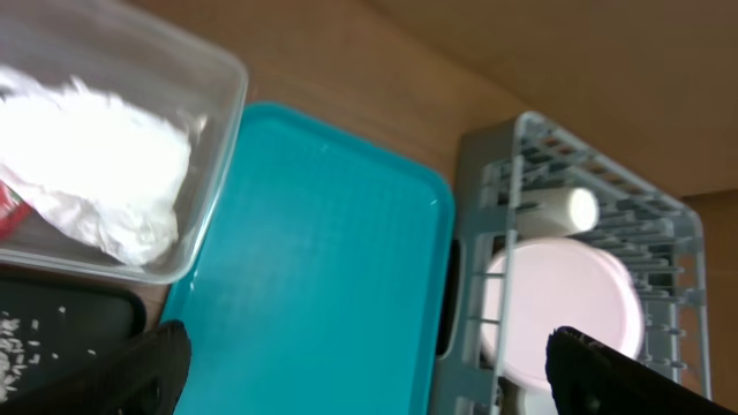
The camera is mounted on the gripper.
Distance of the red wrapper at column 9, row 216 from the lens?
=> ~11.2 inches
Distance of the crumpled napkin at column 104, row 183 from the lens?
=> ~11.8 inches
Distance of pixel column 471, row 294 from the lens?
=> ~17.8 inches
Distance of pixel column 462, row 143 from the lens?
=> ~21.7 inches
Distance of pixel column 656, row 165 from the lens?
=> ~30.0 inches
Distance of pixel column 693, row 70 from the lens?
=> ~20.0 inches
